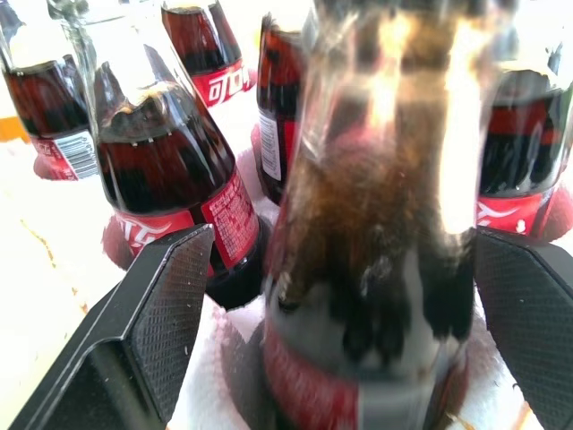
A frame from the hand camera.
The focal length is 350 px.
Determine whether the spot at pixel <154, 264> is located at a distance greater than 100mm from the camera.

no

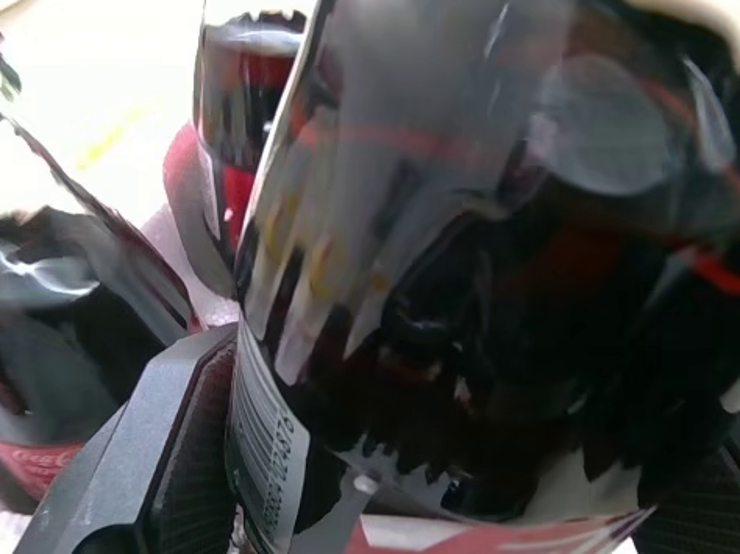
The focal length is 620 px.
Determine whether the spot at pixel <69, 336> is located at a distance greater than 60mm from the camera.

yes

